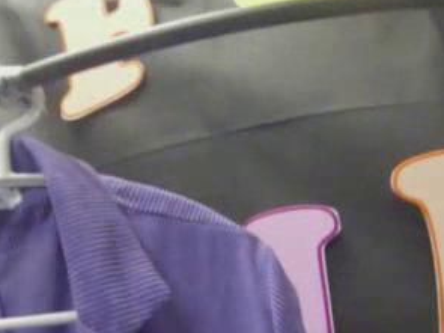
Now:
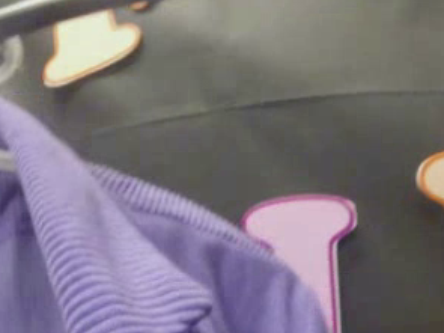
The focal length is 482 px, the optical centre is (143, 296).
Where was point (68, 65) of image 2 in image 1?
[81, 100]
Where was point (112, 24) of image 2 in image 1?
[118, 63]
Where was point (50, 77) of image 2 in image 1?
[67, 111]
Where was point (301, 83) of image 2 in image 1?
[287, 107]
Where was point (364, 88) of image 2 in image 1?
[341, 107]
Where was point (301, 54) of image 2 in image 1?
[286, 81]
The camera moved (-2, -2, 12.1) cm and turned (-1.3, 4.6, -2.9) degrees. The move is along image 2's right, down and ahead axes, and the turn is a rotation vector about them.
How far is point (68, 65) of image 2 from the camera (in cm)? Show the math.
Match in image 1: (81, 100)
Lens distortion: too large to triangulate
Estimated depth ≈ 64.3 cm
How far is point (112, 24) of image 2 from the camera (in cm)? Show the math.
Match in image 1: (118, 63)
Lens distortion: too large to triangulate
Estimated depth ≈ 61.8 cm
